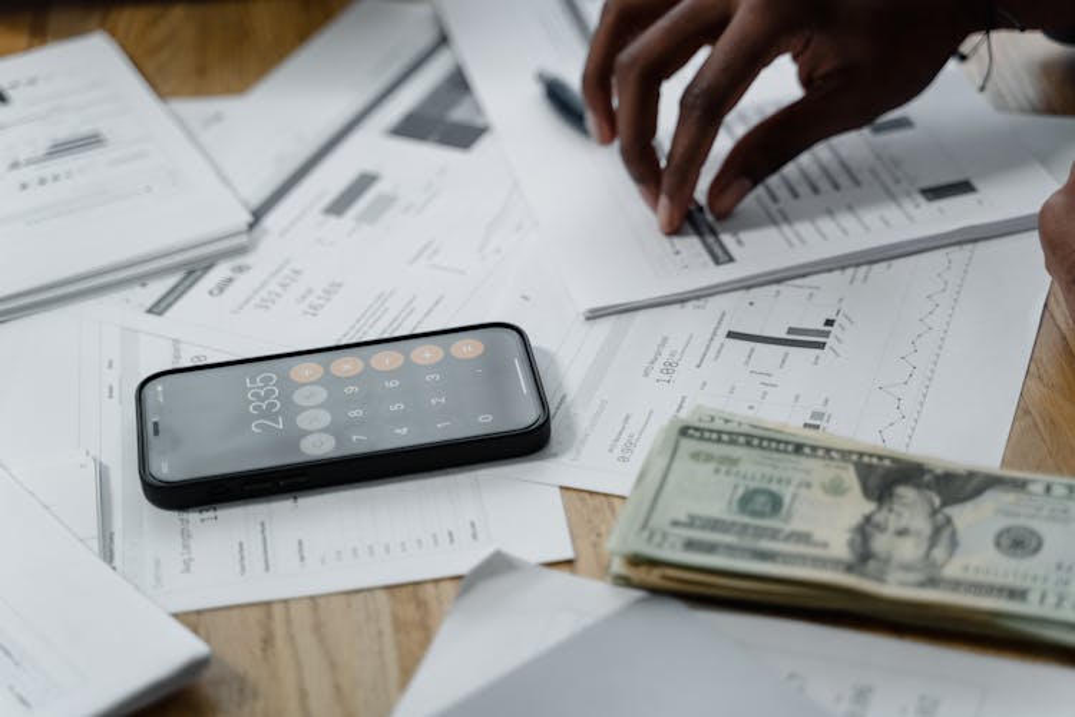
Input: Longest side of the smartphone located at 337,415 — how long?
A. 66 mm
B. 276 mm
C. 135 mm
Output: C
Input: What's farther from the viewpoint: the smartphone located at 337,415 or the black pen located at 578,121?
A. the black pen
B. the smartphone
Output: A
